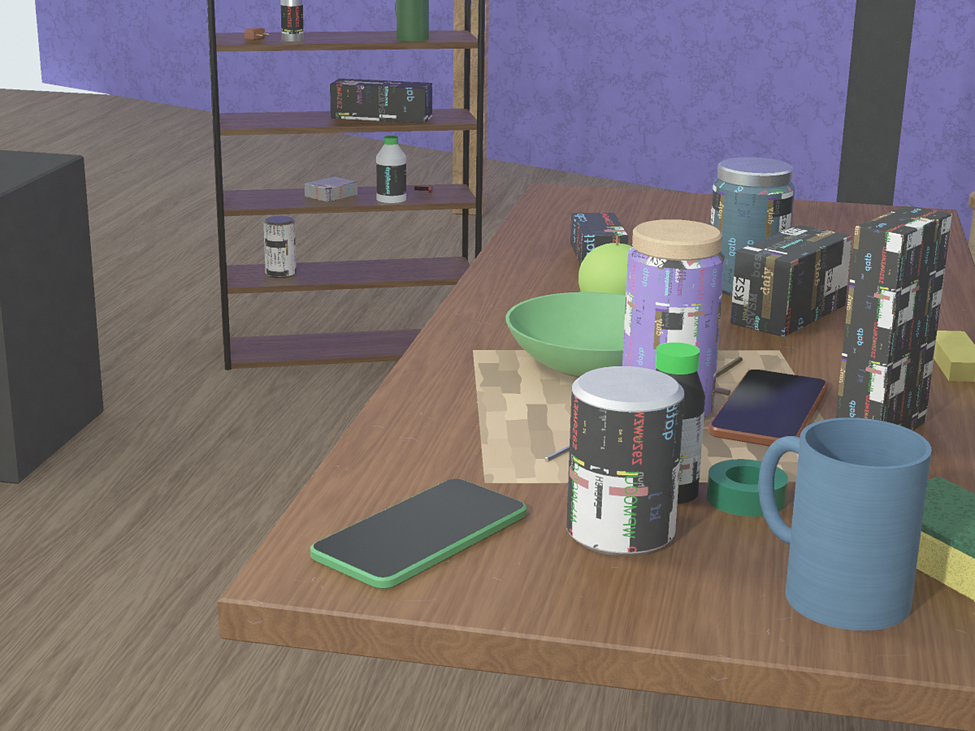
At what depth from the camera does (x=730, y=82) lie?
4567 millimetres

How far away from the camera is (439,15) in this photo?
5.10m

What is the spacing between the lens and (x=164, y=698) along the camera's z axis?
6.756ft

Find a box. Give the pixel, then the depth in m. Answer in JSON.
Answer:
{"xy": [893, 316], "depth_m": 1.133}

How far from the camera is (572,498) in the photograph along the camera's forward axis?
3.337 feet

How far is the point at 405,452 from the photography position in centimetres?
116.3

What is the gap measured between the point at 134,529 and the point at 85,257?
60.6 centimetres

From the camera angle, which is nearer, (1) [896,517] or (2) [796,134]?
(1) [896,517]

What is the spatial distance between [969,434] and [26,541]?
5.641ft

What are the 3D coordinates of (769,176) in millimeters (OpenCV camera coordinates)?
(276, -185, 1492)

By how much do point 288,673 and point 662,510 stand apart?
4.039ft

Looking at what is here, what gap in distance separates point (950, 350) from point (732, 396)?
0.750ft

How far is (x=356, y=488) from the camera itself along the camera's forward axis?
3.613 feet

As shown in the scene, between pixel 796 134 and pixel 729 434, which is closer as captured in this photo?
pixel 729 434

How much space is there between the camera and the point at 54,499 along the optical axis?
2627 millimetres

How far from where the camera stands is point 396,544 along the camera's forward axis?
39.46 inches

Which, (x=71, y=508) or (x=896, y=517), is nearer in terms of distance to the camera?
(x=896, y=517)

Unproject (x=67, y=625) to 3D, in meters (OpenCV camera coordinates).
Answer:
(-0.617, 0.382, 2.235)
